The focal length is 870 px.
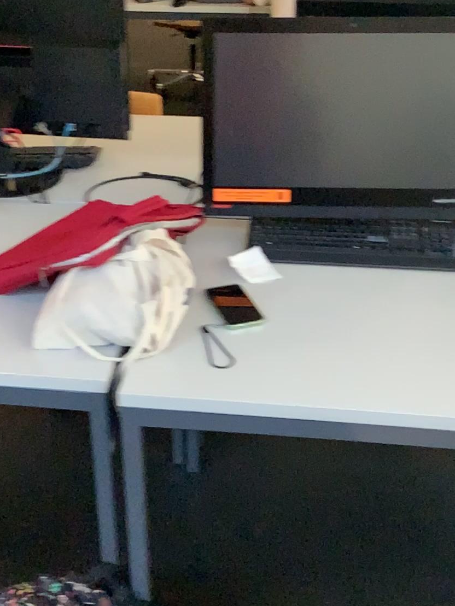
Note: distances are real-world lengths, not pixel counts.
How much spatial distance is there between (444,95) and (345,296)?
0.44 m

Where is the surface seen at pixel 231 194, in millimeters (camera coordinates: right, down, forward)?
(7, -216, 1724)

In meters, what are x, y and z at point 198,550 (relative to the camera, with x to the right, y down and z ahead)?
(-0.07, 0.59, 2.09)

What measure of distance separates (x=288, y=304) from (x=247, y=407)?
1.03ft

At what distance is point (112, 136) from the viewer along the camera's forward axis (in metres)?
2.20

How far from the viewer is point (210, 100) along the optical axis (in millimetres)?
1694

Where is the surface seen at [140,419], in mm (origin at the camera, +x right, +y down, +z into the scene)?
(-140, 189, 1421)

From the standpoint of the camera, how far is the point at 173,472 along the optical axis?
7.62 feet

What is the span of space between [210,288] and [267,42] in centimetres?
49

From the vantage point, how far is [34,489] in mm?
2252

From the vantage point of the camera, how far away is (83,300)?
4.85 ft

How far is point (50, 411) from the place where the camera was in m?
2.33

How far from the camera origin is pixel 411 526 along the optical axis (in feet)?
7.05

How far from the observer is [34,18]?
206 cm

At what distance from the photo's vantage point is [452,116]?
1.71m
